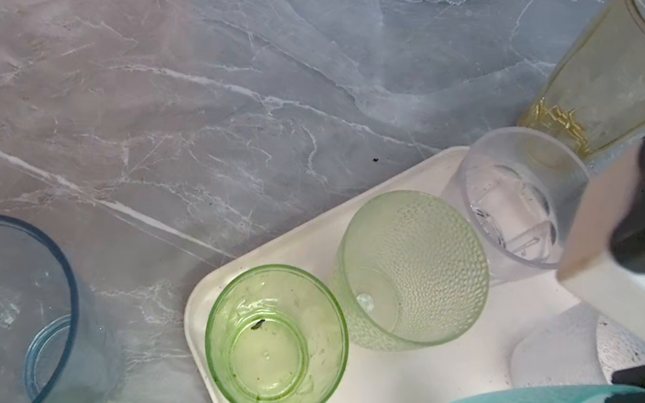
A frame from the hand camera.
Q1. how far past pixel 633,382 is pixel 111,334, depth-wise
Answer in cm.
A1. ~11.4 centimeters

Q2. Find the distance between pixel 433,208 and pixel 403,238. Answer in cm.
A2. ~2.4 centimeters

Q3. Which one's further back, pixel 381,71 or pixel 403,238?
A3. pixel 381,71

